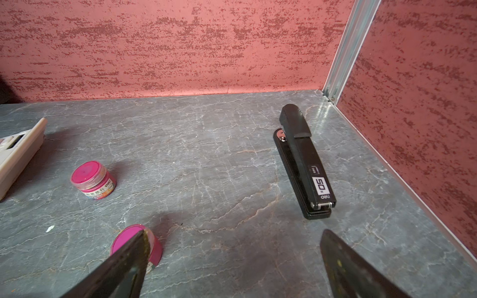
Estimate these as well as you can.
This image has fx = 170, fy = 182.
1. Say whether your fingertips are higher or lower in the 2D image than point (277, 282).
higher
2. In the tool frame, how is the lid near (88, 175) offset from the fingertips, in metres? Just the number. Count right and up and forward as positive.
[-0.176, -0.030, 0.099]
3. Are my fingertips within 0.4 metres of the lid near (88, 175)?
yes
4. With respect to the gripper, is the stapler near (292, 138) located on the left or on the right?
right
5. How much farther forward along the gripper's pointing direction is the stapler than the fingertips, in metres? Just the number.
0.147
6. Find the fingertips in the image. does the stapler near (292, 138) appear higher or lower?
higher
